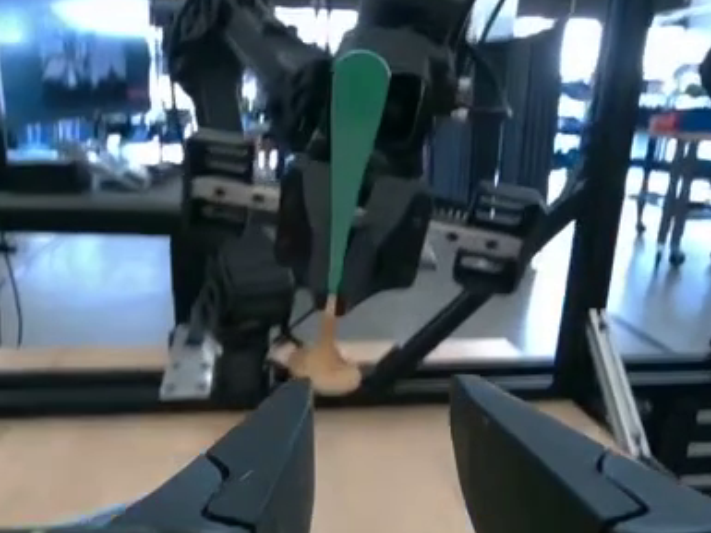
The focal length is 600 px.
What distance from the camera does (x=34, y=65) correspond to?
0.964 meters

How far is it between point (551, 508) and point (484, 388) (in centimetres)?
3.1

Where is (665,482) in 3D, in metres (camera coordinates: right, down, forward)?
(0.034, 0.024, 0.067)

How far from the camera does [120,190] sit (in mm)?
1015

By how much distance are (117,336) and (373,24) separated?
103.35 inches

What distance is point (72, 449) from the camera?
51.4cm

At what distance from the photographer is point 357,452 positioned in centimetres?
54.1

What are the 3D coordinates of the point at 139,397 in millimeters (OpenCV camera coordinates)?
(-217, 131, 582)

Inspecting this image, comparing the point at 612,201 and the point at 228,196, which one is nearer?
the point at 228,196

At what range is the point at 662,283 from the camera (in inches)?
148.05

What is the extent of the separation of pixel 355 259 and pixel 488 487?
18.8 cm

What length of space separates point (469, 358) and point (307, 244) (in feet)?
1.622

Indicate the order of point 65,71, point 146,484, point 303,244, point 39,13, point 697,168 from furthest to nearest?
point 697,168 → point 65,71 → point 39,13 → point 146,484 → point 303,244

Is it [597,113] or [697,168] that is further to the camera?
[697,168]

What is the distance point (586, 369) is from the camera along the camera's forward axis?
0.648 metres

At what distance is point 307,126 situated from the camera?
0.404 metres

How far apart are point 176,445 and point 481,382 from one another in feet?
1.607

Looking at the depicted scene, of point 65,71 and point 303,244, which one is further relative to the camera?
point 65,71

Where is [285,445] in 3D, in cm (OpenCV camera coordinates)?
(-0.9, 2.3, 7.6)

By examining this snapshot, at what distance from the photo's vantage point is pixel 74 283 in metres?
3.398

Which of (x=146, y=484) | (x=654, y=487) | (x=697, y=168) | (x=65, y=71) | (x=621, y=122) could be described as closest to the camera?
(x=654, y=487)

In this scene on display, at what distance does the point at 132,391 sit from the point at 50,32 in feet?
2.412

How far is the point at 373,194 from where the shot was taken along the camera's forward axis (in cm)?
29.1
